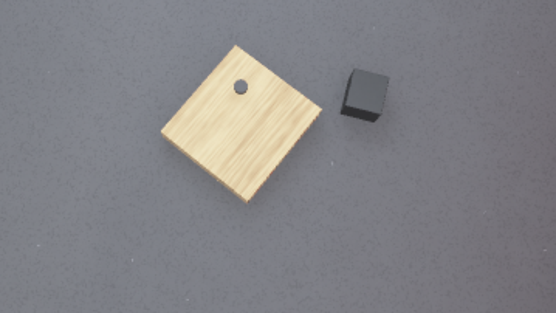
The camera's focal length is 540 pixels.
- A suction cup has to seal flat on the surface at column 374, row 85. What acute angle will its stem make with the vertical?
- Roughly 0 deg
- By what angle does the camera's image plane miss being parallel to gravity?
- Roughly 76 deg
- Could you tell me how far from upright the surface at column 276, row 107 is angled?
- Roughly 90 deg
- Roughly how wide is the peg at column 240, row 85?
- Roughly 1 in
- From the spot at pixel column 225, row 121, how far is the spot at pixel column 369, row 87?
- Roughly 9 in
